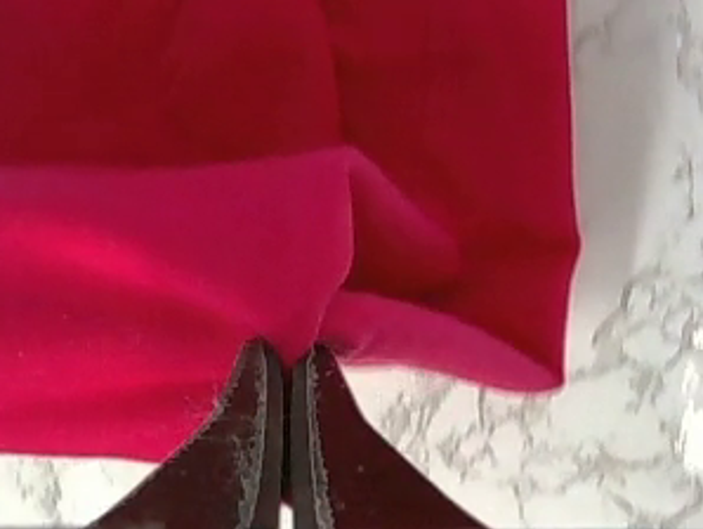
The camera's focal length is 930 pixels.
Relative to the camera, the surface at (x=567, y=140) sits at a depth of 11.1 inches.
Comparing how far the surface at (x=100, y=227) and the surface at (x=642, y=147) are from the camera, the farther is the surface at (x=642, y=147).
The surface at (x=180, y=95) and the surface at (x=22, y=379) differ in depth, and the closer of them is the surface at (x=22, y=379).
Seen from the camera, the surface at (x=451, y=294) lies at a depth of 11.8 inches.
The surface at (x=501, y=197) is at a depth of 11.5 inches.
